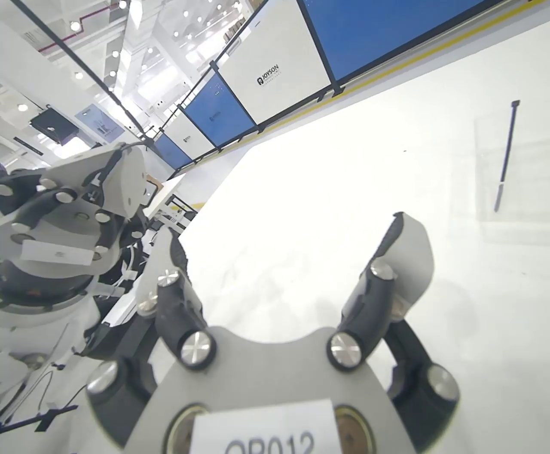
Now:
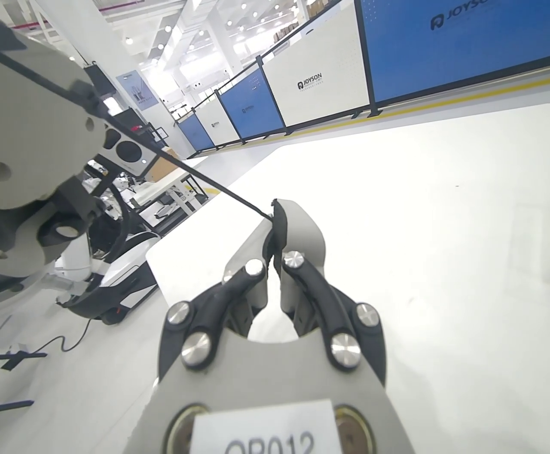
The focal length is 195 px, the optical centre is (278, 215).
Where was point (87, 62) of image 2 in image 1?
[41, 107]
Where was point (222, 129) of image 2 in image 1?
[195, 142]
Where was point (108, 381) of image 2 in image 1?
hidden
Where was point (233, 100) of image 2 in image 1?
[199, 111]
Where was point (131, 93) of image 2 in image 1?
[94, 127]
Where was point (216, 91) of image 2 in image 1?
[179, 105]
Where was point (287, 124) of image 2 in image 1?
[257, 121]
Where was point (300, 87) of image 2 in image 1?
[260, 82]
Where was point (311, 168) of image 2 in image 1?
[279, 163]
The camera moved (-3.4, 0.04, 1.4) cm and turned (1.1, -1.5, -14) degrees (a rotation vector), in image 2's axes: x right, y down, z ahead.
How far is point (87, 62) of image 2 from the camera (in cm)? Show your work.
Same point in image 1: (41, 107)
Lens distortion: too large to triangulate
Depth ≈ 340.2 cm
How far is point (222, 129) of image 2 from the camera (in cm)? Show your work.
Same point in image 1: (195, 142)
Lens distortion: small
Corrected for the turn = (195, 142) rotated by (-1.1, 1.5, 14) degrees = (221, 130)
Disparity in x = 221 - 222 = -1 px, too small to triangulate
Depth ≈ 406.6 cm
